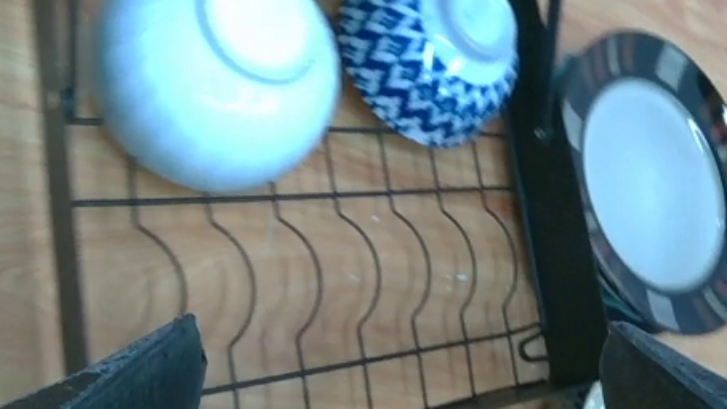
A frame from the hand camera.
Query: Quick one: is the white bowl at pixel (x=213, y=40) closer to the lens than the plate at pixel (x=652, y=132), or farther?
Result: closer
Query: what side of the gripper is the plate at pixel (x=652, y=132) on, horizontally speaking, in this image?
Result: right
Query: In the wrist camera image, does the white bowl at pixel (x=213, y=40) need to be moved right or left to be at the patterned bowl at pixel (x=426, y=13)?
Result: right
